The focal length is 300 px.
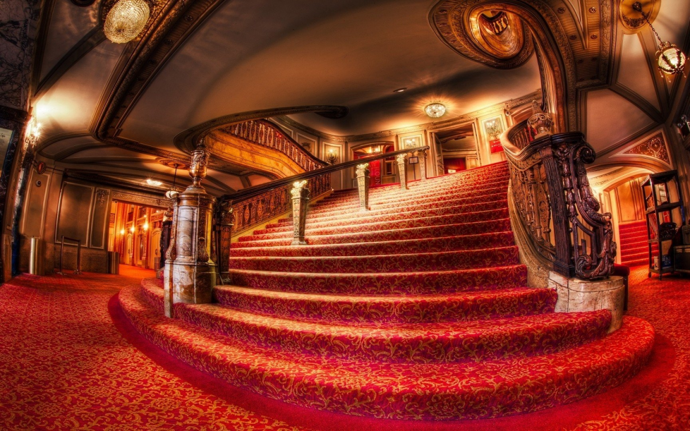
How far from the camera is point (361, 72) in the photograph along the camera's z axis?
8.09 m

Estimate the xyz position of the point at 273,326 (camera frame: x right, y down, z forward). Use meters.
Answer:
(-0.45, 0.71, 1.90)

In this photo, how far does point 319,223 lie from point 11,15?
4571 millimetres

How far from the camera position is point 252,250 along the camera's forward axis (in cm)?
433

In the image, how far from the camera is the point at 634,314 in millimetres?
2826

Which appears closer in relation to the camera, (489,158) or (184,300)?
(184,300)

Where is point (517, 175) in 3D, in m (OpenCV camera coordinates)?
(1.69, -0.39, 2.94)

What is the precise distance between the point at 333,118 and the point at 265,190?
866 centimetres

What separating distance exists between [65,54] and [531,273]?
6171 millimetres

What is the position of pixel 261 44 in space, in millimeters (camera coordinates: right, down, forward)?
(-1360, -2802, 4910)

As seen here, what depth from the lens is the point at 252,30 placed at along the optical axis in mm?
4586

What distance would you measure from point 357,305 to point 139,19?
402 cm

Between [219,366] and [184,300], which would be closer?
[219,366]

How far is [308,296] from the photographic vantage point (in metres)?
2.30

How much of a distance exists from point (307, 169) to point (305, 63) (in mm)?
4235

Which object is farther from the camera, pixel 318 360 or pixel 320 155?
pixel 320 155

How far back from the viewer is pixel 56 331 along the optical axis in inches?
96.4

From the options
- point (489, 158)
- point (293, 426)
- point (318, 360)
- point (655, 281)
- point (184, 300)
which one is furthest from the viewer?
point (489, 158)

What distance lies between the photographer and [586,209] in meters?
2.01

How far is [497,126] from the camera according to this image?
10367 millimetres

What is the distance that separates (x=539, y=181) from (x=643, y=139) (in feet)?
21.9

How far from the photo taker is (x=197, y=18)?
13.2 ft

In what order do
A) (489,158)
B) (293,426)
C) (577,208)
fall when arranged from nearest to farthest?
(293,426) < (577,208) < (489,158)
